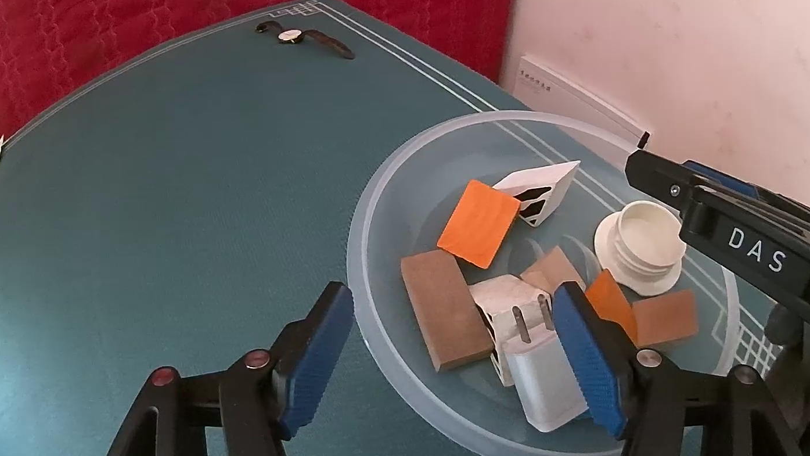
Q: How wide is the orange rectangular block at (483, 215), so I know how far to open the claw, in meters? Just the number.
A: 0.030
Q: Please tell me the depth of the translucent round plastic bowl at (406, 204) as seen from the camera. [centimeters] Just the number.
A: 20.1
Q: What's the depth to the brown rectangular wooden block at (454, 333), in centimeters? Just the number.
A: 15.3
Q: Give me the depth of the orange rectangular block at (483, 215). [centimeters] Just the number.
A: 18.6
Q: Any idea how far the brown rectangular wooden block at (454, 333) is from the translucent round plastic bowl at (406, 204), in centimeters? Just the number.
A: 7.9
